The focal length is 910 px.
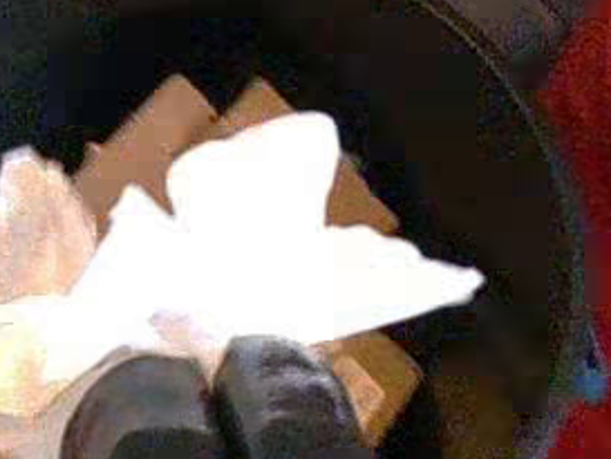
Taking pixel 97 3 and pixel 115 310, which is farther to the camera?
pixel 97 3

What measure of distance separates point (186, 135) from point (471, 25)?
0.133 meters

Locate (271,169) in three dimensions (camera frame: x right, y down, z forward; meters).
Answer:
(-0.005, -0.008, 0.119)

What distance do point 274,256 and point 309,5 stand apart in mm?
311

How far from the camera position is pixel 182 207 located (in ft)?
0.361

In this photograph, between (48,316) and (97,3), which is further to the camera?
(97,3)

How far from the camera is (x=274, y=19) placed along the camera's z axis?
412 mm

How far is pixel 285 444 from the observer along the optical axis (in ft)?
0.231

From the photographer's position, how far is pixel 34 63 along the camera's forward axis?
1.317 ft

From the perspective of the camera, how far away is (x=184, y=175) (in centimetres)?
12.2

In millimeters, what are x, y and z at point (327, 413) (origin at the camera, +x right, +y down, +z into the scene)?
(2, 16, 77)

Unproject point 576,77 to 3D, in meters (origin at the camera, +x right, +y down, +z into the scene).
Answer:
(0.108, -0.061, 0.392)

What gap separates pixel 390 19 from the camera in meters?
0.397

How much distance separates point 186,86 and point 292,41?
52mm

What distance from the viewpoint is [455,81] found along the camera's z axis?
39.3 centimetres

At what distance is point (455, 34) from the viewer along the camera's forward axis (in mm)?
384

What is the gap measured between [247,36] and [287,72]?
0.026 meters

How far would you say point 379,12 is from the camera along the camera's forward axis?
397 millimetres

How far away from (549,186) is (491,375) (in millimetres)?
79

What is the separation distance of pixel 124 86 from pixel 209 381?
355 millimetres
